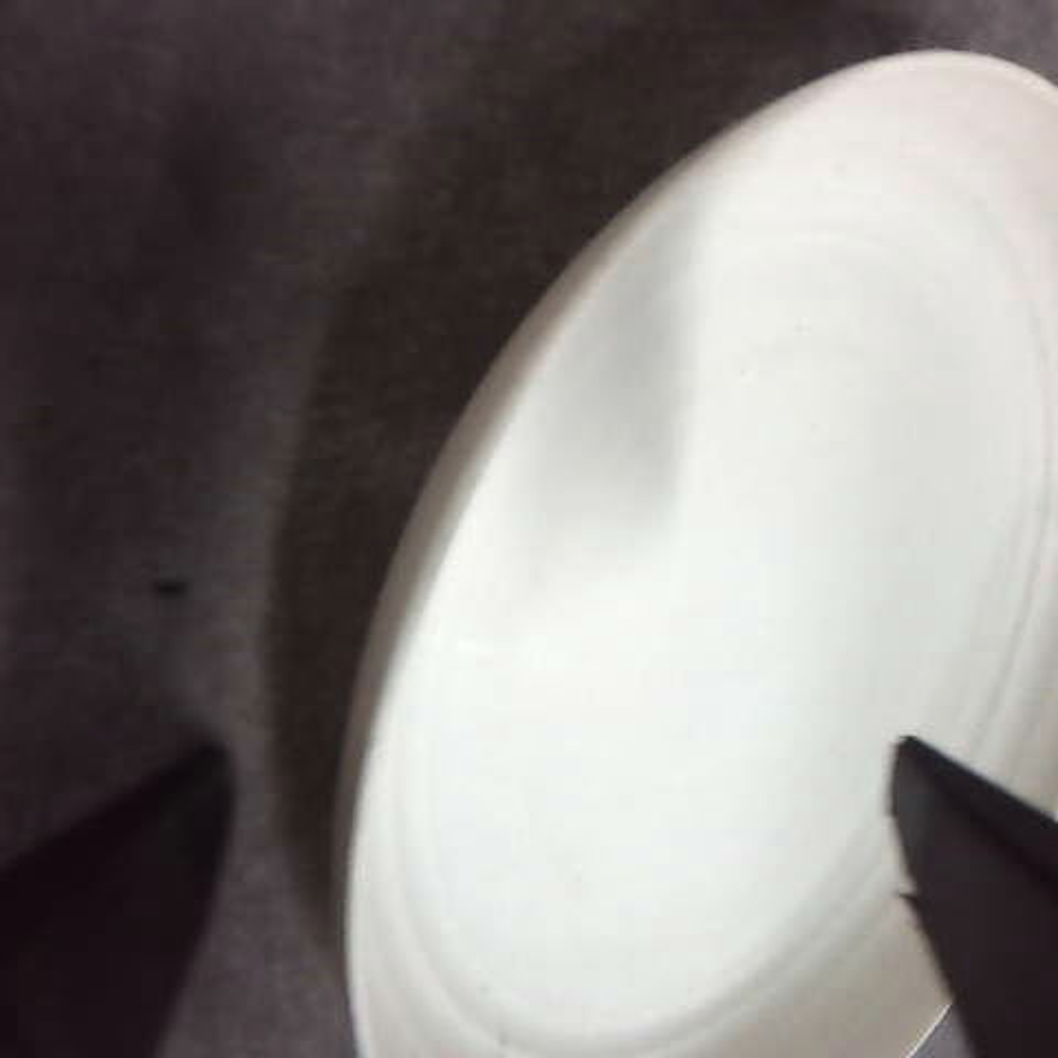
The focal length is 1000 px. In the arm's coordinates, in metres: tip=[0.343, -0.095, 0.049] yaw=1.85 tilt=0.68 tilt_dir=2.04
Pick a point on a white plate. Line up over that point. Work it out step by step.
White plate: pixel (768, 598)
Spot straight below the gripper: (465, 709)
Error right in the picture ≈ 0.070 m
Error up in the picture ≈ 0.001 m
Picture right, in the arm's axes = (cos(yaw), sin(yaw)) = (cos(1.85), sin(1.85)) = (-0.276, 0.961)
Picture up, in the arm's axes = (-sin(yaw), cos(yaw)) = (-0.961, -0.276)
Move = error right · picture right + error up · picture up = 0.070 · (-0.276, 0.961) + 0.001 · (-0.961, -0.276) = (-0.020, 0.067) m
Goal = tip + move = (0.343, -0.095) + (-0.020, 0.067) = (0.323, -0.028) m
Distance to move = √((-0.020)² + 0.067²) = 0.070 m
Lined up already (within 0.02 m)? 0.070 ≥ 0.02, so no
